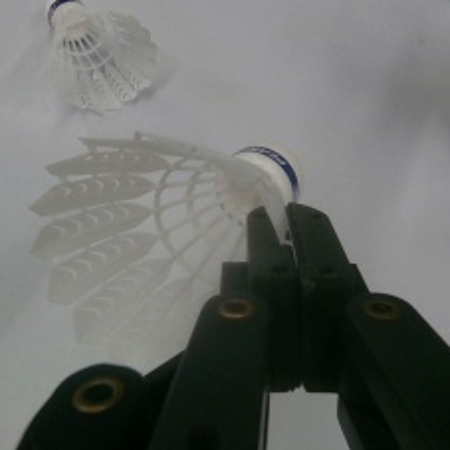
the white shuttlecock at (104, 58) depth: 27.9 centimeters.
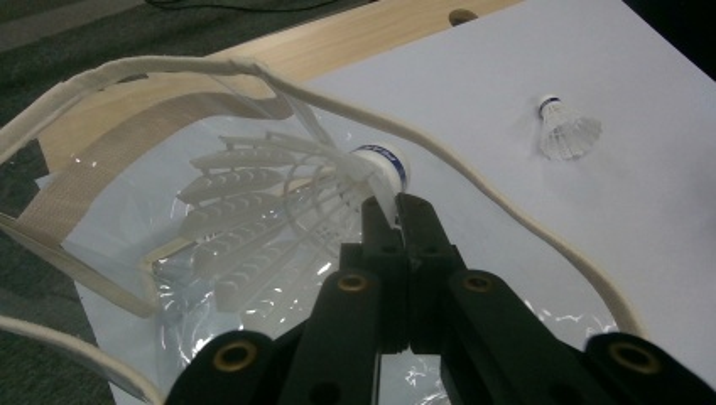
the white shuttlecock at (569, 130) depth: 43.3 centimeters.
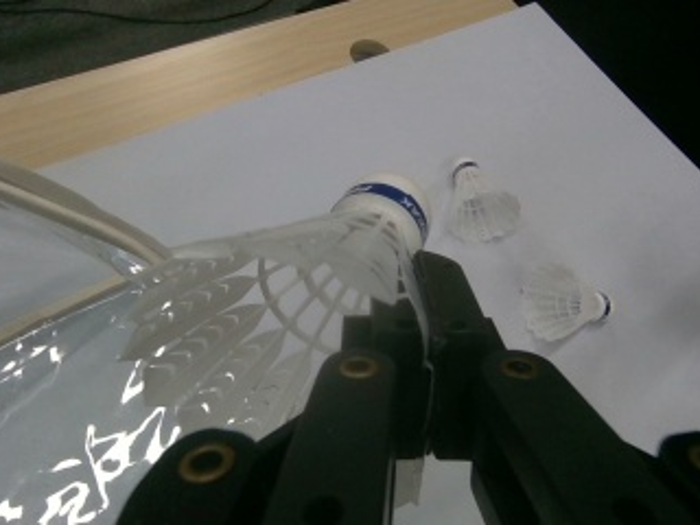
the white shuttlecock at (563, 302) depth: 42.5 centimeters.
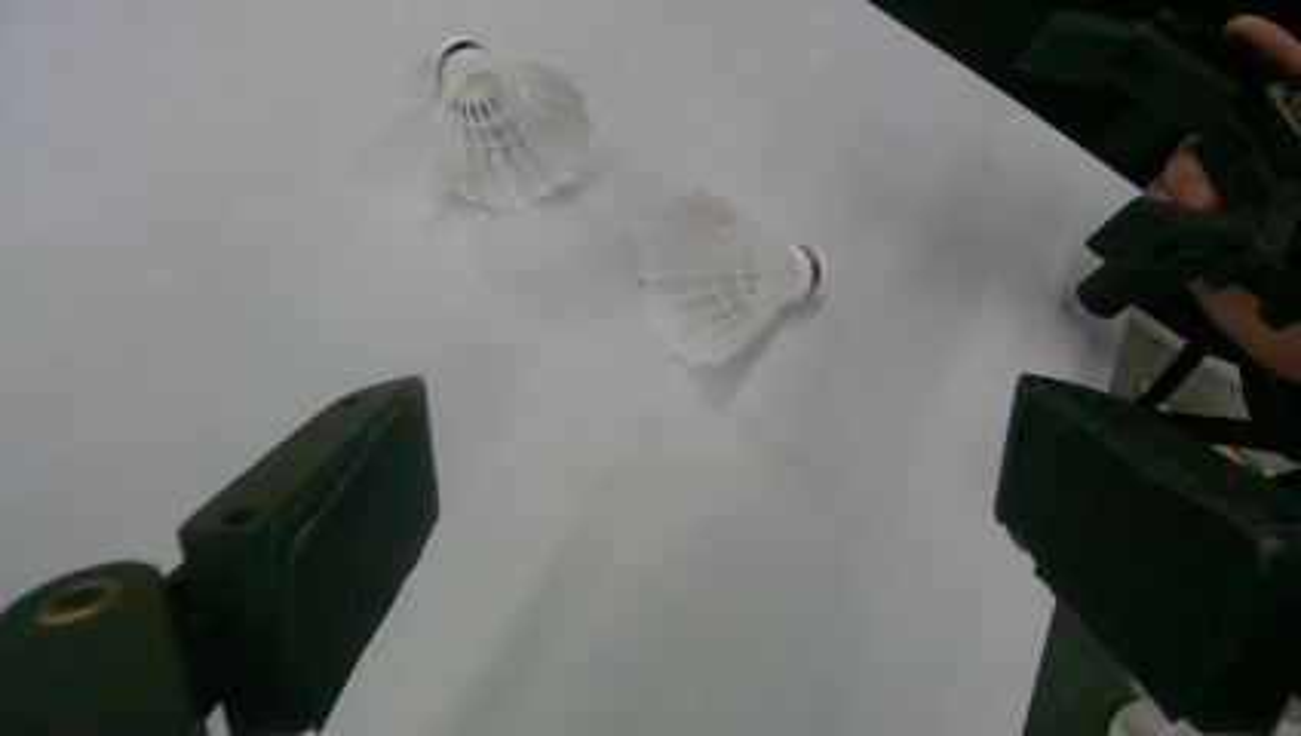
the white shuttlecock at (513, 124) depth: 28.9 centimeters.
